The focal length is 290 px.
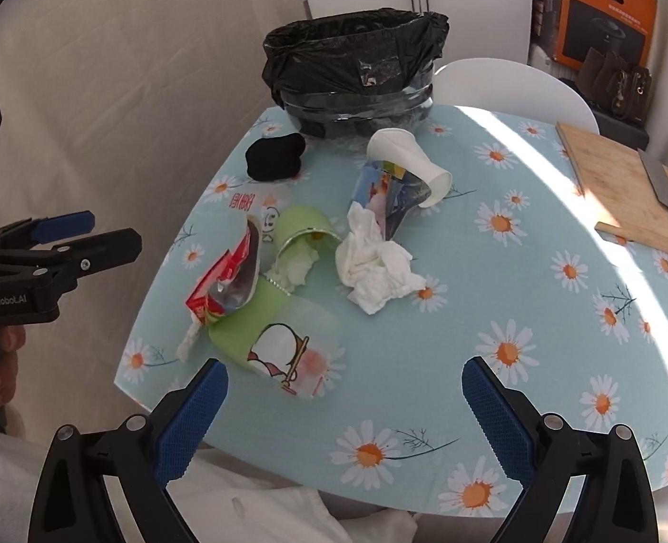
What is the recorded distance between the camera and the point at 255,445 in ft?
0.773

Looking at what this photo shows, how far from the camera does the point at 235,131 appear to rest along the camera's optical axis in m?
0.773

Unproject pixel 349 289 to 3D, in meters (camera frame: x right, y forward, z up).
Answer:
(0.016, 0.301, -0.018)

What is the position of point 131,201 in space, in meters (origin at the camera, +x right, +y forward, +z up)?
(-0.425, 0.496, 0.149)

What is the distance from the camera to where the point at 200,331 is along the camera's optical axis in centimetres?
31.0

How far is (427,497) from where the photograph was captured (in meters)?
0.184

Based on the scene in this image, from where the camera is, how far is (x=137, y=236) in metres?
0.132

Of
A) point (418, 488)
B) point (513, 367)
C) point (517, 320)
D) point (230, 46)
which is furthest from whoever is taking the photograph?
point (230, 46)

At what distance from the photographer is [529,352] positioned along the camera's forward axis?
227 millimetres

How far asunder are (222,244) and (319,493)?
1.035ft

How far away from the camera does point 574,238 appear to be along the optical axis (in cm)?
27.2

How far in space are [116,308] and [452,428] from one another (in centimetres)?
62.2

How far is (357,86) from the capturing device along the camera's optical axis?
28.9 cm

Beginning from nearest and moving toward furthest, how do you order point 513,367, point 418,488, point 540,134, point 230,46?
point 418,488, point 513,367, point 540,134, point 230,46

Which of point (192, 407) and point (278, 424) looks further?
point (278, 424)

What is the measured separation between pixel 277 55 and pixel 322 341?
0.333 meters

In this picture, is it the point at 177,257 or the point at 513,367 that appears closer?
the point at 513,367

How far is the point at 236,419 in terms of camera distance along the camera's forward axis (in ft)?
0.826

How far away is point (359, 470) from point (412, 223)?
265 millimetres

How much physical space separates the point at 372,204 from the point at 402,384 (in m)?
0.184

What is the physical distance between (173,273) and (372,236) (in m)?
0.279

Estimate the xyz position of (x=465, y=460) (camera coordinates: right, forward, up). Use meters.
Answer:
(0.112, 0.194, -0.161)

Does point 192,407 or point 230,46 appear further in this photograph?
point 230,46
